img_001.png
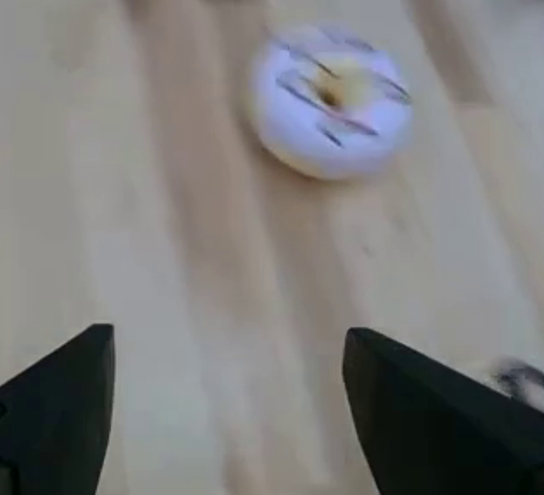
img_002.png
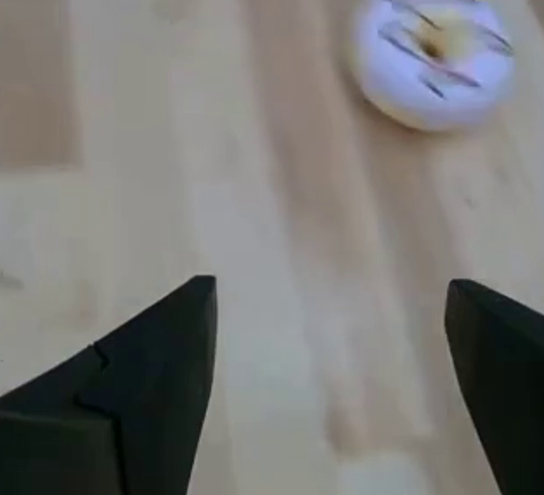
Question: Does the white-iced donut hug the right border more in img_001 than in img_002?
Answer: no

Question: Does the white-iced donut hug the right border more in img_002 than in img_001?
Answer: yes

